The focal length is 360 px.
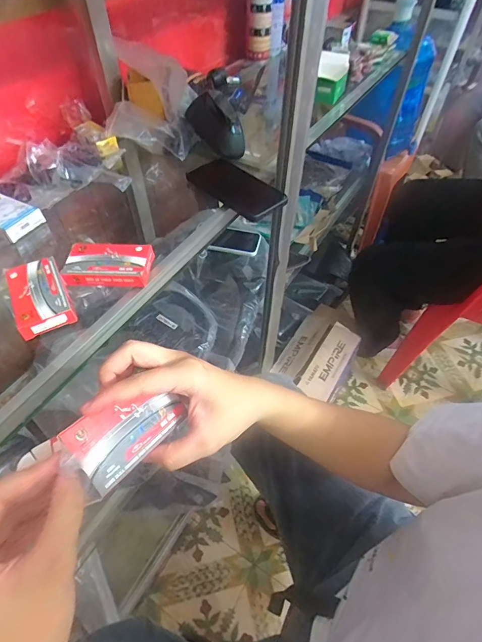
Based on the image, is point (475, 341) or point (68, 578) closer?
point (68, 578)

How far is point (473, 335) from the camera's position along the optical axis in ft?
4.36

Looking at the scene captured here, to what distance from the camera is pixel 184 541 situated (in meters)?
0.97

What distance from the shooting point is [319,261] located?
1.39 meters

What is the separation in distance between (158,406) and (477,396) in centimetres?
127.9

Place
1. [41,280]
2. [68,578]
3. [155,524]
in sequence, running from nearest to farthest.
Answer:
[68,578], [41,280], [155,524]

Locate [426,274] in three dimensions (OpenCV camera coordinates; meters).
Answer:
(0.518, -0.131, 0.997)

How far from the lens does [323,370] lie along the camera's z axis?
3.478 feet

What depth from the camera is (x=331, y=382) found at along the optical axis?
3.417 feet

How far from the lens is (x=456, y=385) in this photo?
1.23m

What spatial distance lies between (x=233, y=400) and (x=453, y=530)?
0.21 m

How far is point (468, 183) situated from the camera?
1056mm

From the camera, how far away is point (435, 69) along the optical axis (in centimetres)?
136.6

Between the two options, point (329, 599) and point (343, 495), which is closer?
point (329, 599)

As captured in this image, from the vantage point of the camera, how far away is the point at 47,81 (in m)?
0.66

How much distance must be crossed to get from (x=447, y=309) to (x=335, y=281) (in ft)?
1.80

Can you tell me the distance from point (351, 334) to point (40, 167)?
92.6cm

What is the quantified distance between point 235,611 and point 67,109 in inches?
45.47

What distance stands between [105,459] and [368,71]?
104.8 cm

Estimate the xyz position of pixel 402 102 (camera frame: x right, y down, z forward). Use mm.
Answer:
(528, -712, 1164)

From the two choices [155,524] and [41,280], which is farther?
[155,524]

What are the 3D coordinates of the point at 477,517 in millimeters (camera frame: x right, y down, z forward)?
(189, 157, 286)

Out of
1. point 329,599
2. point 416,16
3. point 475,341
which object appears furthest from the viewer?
point 475,341
